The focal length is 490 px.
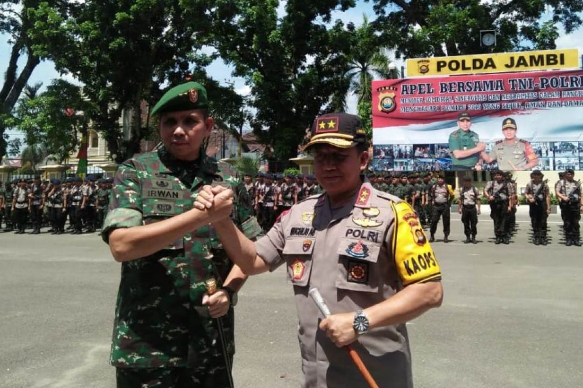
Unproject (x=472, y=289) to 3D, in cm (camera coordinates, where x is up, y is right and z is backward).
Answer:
(-129, 245, -663)

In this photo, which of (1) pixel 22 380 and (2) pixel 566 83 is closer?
(1) pixel 22 380

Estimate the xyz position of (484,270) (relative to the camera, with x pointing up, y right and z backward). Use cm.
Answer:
(-126, 316, -804)

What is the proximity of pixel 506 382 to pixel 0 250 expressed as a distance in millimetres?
11351

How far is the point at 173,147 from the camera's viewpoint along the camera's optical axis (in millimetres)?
2057

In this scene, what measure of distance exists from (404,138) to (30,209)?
1446cm

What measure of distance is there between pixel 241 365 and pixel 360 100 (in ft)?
85.2

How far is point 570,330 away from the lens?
480 centimetres

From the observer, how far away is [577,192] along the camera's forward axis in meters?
11.6

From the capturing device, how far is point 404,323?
5.87 ft

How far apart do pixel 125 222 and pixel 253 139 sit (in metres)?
45.7

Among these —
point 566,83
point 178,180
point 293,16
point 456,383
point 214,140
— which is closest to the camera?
point 178,180

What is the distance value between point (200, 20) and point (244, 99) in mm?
4223

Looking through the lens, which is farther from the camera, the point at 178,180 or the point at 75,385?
the point at 75,385

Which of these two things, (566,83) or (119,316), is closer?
(119,316)

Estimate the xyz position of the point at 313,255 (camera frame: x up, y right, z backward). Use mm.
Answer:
(-235, 82, -1876)

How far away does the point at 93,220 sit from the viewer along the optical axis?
16119 mm

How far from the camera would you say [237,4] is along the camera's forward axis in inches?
862

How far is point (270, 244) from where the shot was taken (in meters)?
2.11

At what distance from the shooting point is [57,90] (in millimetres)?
21415

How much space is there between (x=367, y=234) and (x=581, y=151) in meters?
20.1

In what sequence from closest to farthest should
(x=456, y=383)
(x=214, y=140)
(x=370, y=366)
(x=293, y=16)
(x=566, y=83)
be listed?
(x=370, y=366)
(x=456, y=383)
(x=566, y=83)
(x=293, y=16)
(x=214, y=140)

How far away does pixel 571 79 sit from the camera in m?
19.0
